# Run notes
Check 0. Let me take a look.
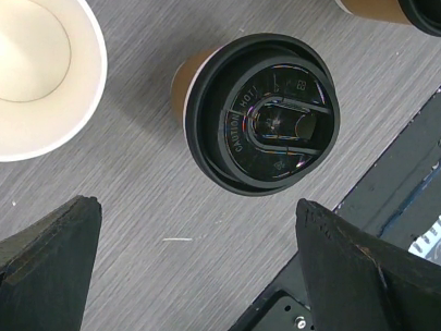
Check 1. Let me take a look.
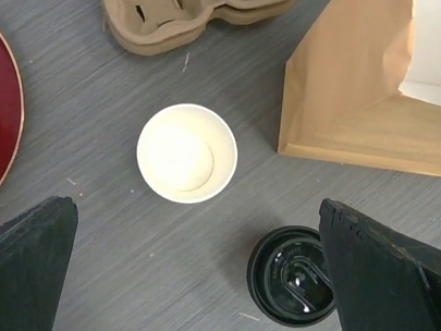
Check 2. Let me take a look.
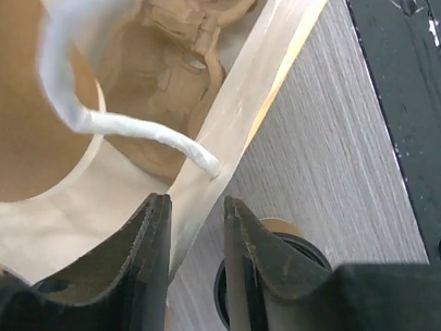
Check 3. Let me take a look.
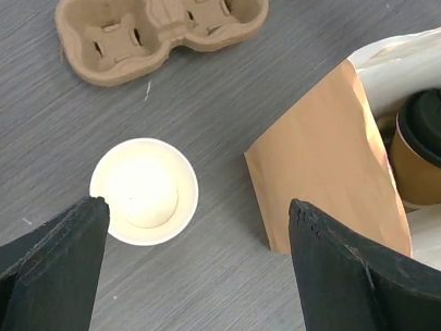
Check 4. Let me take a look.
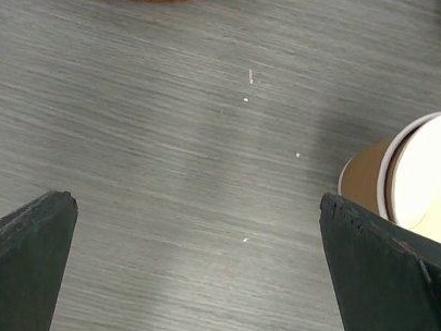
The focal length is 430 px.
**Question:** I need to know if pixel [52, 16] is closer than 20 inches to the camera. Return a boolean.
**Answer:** true

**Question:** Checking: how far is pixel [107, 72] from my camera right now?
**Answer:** Roughly 12.0 inches.

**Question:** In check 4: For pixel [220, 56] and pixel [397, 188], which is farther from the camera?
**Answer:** The more distant is pixel [220, 56].

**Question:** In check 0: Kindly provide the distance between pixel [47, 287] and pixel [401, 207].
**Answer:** Around 15.0 inches.

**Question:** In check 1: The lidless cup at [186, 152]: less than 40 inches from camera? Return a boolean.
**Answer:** true

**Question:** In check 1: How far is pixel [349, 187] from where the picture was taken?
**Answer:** About 19.5 inches from the camera.

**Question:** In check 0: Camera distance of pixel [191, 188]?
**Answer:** It's 13.2 inches away.

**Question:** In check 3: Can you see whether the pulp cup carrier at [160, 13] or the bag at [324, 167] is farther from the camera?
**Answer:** Looks like the pulp cup carrier.

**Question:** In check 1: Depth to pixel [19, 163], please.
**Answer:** Around 18.2 inches.

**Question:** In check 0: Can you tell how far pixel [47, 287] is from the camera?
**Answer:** Estimated at 3.9 inches.

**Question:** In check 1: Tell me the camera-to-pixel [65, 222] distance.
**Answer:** 5.4 inches from the camera.

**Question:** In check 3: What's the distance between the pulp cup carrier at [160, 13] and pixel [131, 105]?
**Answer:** Somewhere around 4.0 inches.

